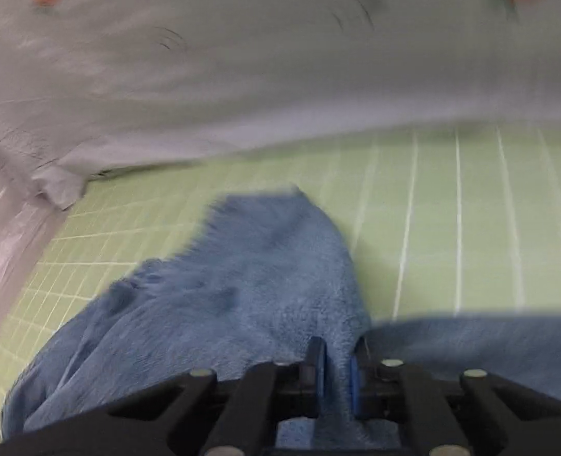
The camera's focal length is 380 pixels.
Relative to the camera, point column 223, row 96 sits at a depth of 36.2 cm.
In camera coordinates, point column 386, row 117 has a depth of 31.7 cm.
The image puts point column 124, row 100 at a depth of 40.2 cm.
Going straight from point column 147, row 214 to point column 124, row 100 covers 13.6 cm.
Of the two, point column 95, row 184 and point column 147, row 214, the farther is point column 95, row 184.
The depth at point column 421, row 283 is 21.9 cm.
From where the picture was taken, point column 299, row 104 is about 34.0 cm away.
